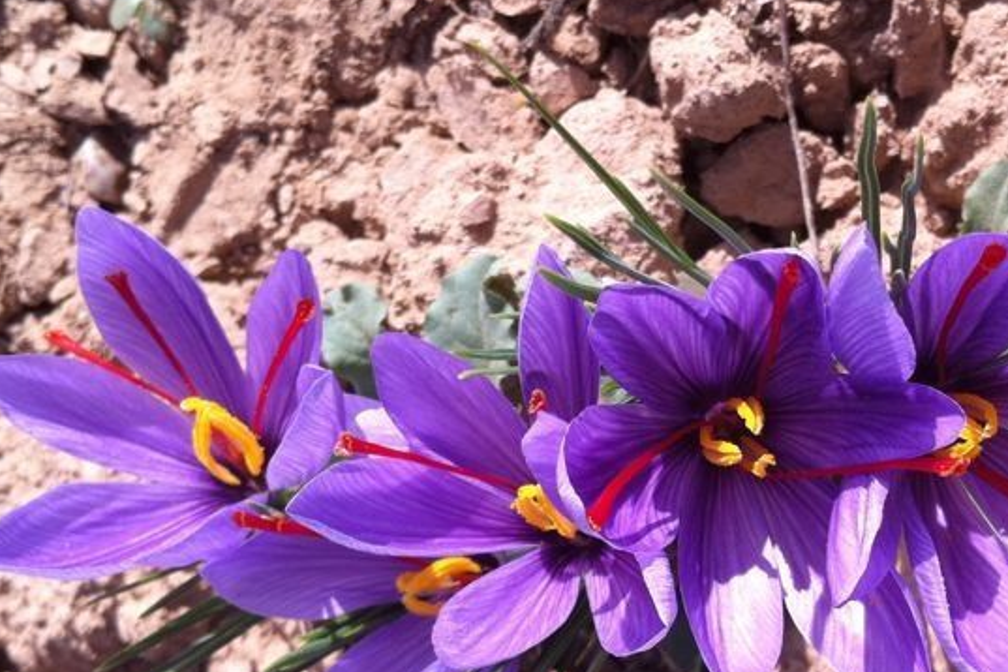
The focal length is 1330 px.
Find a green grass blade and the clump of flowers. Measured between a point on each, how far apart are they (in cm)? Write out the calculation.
Green grass blade: at (599, 173), depth ≈ 16.7 cm
Clump of flowers: at (603, 481), depth ≈ 16.1 cm
Difference across the image ≈ 3.8 cm
Depth difference = 16.7 − 16.1 = 0.6 cm
Straight-line distance = √(difference across the image² + depth difference²) = √(3.8² + 0.6²) = 3.8 cm
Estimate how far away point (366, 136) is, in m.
0.255
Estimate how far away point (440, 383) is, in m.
0.168
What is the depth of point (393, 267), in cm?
24.3
